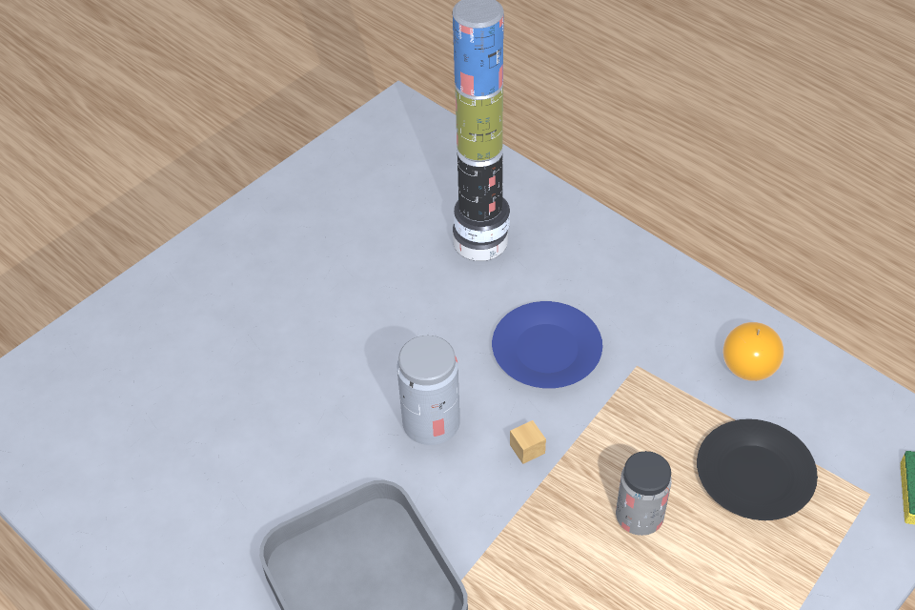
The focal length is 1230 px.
[request] From this vantage point, how far off is the jar located at (429, 390)?
A. 271 cm
B. 157 cm
C. 91 cm
D. 468 cm
[reply] B
[request] From this vantage point, how far off is the plate located at (757, 469)?
A. 43 cm
B. 84 cm
C. 163 cm
D. 317 cm
[reply] C
[request] Find the distance between the can located at (479, 125) and the camera.
A. 286 cm
B. 169 cm
[reply] B
[request] Can you estimate how far the spot at pixel (487, 190) is from the jar located at (429, 390)?
A. 154 cm
B. 95 cm
C. 59 cm
D. 36 cm
[reply] D
[request] If I'm looking through this camera, how far away is the spot at pixel (871, 14)?
A. 183 cm
B. 56 cm
C. 101 cm
D. 330 cm
[reply] D
[request] how far away is the spot at pixel (792, 186) from the camera in this shot
A. 289 cm
B. 571 cm
[reply] A
